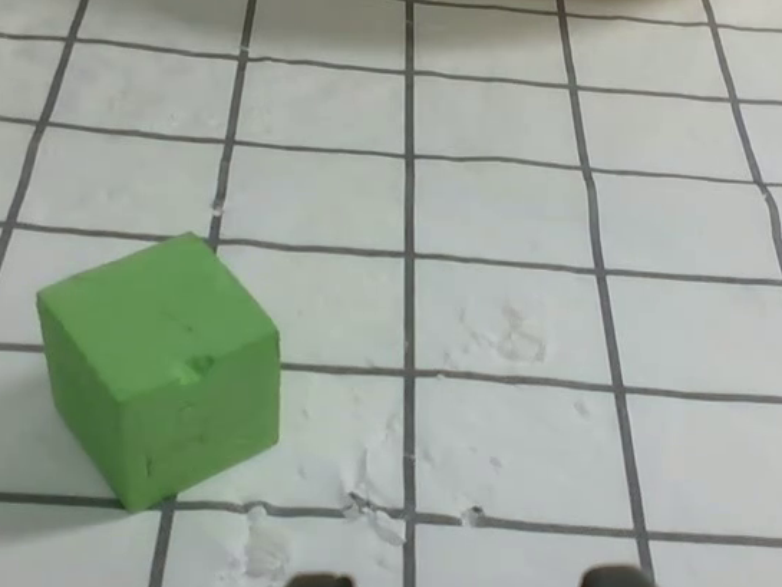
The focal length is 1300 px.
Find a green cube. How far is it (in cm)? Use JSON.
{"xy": [159, 333], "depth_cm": 24.1}
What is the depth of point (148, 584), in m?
0.243
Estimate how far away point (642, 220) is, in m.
0.335
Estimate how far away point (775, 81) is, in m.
0.387
